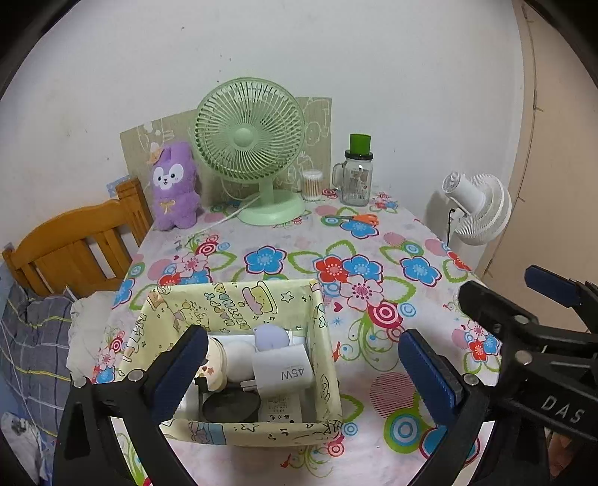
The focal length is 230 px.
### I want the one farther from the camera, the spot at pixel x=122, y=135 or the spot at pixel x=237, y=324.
spot at pixel x=122, y=135

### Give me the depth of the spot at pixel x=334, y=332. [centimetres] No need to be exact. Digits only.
30

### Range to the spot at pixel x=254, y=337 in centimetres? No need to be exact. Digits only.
27

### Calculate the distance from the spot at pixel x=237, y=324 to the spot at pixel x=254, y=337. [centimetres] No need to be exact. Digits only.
3

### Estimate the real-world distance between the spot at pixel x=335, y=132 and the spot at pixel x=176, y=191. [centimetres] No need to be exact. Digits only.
46

